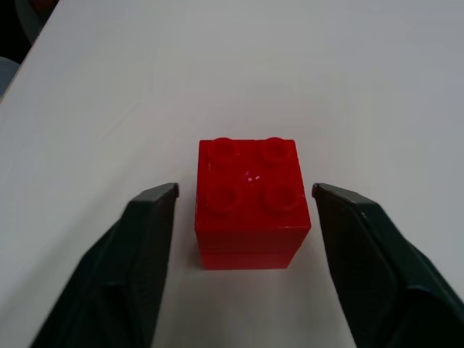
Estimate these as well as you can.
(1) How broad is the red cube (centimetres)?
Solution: roughly 3.1 centimetres
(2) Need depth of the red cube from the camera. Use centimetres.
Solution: roughly 7.9 centimetres
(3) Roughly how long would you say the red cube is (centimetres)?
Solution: roughly 4.4 centimetres
